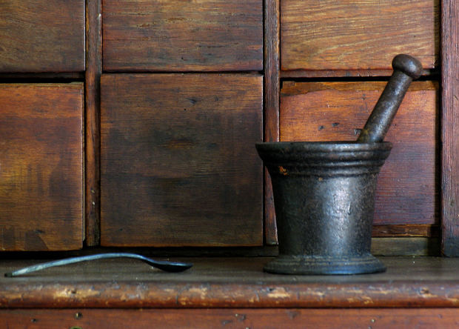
How far does the pestle seen at (390, 98) lie from the point of view of this shot? Give it in centimeters. Round it. Format: JSON
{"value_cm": 91}

How far does the mortar and pestle seen at (333, 190) lie from the point of view of this shot? Give it in centimeters. Round it. Format: JSON
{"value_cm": 87}

How far does the wooden drawer front seen at (181, 160) lie from the point of view of this shot? Give it in centimeters. Round it. Format: JSON
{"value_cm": 103}

How far does the mortar flared base lie from the point of view of this shot? Give it in centimeters. Round it. Format: JSON
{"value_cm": 87}

How far does the spot at (136, 74) lie from the point of view of this shot? Give it in centimeters. Round it. Format: JSON
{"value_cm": 104}

How far does the spot at (47, 66) lie from the point of view of this shot? Give it in centimeters. Round it. Format: JSON
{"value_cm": 104}

How far away does the spot at (456, 193) sit from the point where this was shot? Give it in centimeters. Round it. Format: JSON
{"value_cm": 103}

